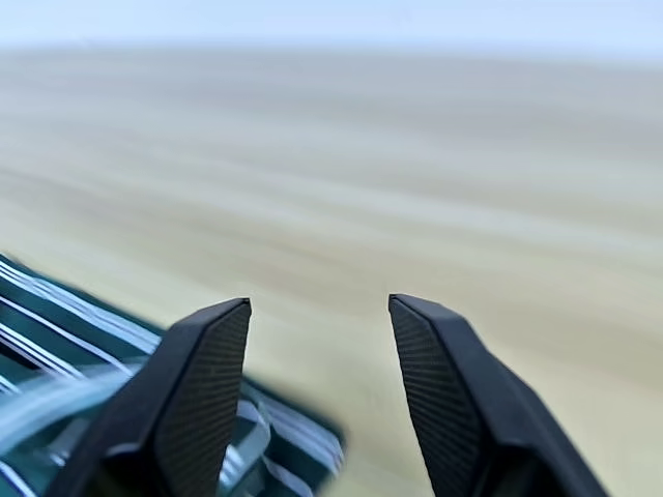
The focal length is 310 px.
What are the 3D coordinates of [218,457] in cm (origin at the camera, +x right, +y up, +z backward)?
(-2.7, -4.5, -7.5)

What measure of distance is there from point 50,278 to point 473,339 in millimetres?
283

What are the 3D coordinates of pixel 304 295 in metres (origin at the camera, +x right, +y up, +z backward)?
(-0.018, -0.018, -0.201)

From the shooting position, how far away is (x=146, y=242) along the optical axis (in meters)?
0.246

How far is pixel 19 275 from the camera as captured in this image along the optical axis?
0.750 feet

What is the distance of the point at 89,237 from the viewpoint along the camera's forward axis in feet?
0.842

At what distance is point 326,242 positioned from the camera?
22.2cm

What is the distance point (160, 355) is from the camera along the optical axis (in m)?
0.064

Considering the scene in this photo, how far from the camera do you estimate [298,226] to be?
236 millimetres

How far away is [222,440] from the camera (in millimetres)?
78

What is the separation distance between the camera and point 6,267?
235 millimetres

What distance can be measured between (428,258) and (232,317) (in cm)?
15.3

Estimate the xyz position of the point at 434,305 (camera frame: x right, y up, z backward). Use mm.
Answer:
(27, -10, -82)

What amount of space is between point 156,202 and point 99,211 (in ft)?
0.170

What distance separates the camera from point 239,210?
0.826ft

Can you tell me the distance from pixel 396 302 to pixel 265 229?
0.172m
